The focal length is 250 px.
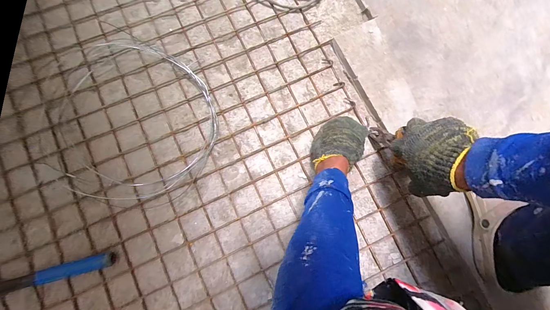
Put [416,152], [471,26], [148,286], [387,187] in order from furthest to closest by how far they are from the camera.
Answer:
1. [471,26]
2. [387,187]
3. [148,286]
4. [416,152]

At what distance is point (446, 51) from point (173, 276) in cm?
76.3

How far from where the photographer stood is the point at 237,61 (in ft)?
1.879

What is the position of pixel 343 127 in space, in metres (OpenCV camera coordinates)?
(0.126, -0.051, 0.458)

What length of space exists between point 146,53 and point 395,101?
559mm

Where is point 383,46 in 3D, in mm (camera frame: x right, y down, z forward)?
(247, -248, 571)

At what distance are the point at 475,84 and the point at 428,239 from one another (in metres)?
0.362

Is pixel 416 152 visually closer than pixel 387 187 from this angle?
Yes

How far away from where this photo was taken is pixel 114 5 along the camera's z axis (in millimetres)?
576

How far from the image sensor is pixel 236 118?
547mm

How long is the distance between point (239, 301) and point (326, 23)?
64.0cm

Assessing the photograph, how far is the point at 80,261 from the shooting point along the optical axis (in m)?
0.526

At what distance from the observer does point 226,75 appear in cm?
56.6

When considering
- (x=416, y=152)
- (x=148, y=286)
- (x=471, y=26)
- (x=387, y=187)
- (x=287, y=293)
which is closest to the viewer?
(x=287, y=293)

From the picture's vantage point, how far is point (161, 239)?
492 mm

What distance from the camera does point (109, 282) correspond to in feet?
1.529

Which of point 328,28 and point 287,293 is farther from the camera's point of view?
point 328,28

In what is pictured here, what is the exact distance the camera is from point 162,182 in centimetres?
50.4

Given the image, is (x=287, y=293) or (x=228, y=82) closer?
(x=287, y=293)

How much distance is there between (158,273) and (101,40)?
51.6 cm

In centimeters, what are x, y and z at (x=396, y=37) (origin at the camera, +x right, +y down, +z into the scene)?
(28.2, -27.2, 57.8)

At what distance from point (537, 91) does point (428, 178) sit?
470 mm

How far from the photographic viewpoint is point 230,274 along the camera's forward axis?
19.32 inches
